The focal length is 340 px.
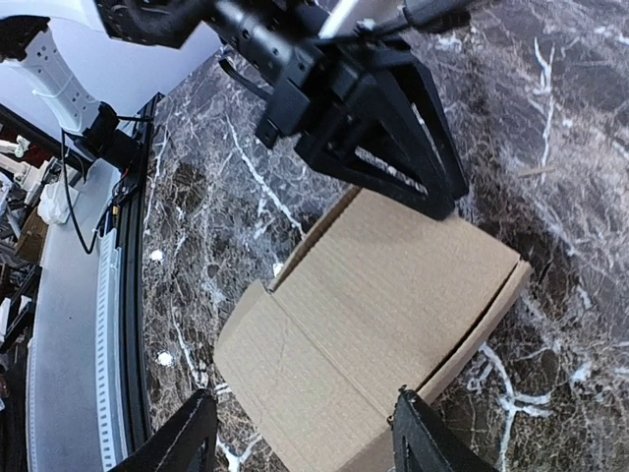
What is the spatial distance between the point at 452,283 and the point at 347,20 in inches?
5.38

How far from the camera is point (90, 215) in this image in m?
0.608

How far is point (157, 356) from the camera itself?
0.333m

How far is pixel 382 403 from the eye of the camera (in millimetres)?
143

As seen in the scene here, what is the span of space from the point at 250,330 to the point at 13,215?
395.4 cm

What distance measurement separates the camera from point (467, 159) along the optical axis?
23.7 centimetres

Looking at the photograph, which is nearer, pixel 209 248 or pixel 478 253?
pixel 478 253

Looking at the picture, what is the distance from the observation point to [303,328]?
182mm

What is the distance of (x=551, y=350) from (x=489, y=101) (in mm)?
203

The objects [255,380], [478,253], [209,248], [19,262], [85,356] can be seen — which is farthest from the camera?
[19,262]

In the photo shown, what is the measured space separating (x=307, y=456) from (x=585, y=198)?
23.9 centimetres

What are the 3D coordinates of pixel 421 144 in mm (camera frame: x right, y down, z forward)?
(53, -43, 146)

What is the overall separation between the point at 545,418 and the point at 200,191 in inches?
16.22

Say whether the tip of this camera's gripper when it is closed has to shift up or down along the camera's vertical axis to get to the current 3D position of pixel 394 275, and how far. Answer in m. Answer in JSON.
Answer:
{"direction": "up", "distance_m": 0.032}

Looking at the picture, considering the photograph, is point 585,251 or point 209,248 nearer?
point 585,251

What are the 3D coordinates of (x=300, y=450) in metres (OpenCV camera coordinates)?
(-0.003, 0.111, 0.151)

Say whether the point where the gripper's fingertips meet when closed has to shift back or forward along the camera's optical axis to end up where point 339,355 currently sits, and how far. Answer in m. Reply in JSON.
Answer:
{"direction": "forward", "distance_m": 0.071}

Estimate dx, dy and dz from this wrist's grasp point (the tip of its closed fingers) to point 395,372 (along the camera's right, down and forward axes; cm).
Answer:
(4.2, 1.2, 5.4)

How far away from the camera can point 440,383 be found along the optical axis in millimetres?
140

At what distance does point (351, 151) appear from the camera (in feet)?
0.569

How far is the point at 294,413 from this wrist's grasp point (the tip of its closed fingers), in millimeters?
80

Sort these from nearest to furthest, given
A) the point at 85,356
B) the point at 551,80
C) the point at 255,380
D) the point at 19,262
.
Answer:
the point at 255,380 → the point at 551,80 → the point at 85,356 → the point at 19,262

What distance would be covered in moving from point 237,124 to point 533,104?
13.79 inches

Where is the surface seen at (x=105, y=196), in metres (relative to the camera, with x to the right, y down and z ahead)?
(-0.407, -0.083, 0.600)

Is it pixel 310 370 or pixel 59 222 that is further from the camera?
pixel 59 222

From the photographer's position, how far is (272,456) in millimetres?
222

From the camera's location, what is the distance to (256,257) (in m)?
0.312
